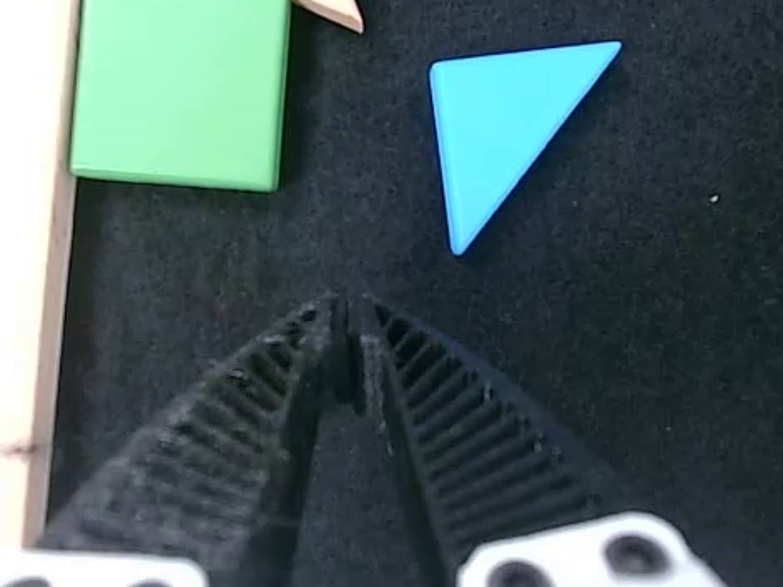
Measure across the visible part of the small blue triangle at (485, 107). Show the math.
Real size: about 2.4 cm
Opposite edges: (433, 67), (541, 151)
Size in the image = sqrt((541 - 433)^2 + (151 - 67)^2) = 137 px
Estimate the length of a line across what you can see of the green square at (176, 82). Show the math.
Real size: about 3.6 cm
Opposite edges: (79, 75), (283, 90)
Size in the image = sqrt((283 - 79)^2 + (90 - 75)^2) = 205 px
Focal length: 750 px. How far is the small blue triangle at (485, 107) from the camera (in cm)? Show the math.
Depth = focal length * real size / size in the image = 750 * 2.4 / 137 = 13.1 cm
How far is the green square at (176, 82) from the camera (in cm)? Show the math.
Depth = focal length * real size / size in the image = 750 * 3.6 / 205 = 13.2 cm
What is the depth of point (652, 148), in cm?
14.3
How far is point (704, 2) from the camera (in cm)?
14.4
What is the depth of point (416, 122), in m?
0.142
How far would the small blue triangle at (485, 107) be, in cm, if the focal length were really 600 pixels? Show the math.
Depth = focal length * real size / size in the image = 600 * 2.4 / 137 = 10.5 cm
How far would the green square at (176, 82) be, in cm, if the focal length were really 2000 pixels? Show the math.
Depth = focal length * real size / size in the image = 2000 * 3.6 / 205 = 35.1 cm
